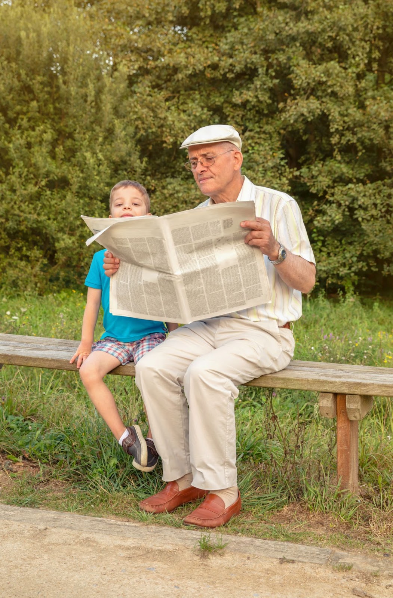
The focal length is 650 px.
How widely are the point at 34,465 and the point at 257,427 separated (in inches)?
50.9

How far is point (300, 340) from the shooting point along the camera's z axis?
235 inches

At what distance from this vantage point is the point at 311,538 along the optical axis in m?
2.75

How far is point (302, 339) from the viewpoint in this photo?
598 centimetres

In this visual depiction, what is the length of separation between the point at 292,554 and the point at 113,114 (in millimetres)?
8847

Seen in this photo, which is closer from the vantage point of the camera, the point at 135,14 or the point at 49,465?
the point at 49,465

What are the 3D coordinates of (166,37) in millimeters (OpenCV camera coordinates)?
(-493, -4305, 10766)

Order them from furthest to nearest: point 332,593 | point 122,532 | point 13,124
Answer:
point 13,124, point 122,532, point 332,593

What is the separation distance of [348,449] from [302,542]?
495 millimetres

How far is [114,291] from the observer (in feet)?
10.2

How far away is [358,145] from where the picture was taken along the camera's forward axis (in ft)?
35.2

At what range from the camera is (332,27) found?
32.3 feet

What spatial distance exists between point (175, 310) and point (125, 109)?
8126 millimetres

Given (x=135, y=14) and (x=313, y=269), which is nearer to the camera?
(x=313, y=269)

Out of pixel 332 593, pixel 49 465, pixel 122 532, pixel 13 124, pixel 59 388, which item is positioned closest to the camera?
pixel 332 593

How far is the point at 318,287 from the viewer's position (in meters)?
11.5

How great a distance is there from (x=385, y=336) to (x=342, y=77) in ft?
16.9

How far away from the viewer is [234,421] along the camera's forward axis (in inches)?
110

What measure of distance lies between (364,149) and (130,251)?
9613 mm

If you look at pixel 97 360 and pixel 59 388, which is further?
pixel 59 388

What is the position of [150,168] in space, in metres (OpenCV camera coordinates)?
(-0.80, -2.30, 11.49)

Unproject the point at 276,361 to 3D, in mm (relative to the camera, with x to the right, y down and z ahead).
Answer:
(367, 284, 2979)

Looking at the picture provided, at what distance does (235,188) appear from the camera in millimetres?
3246
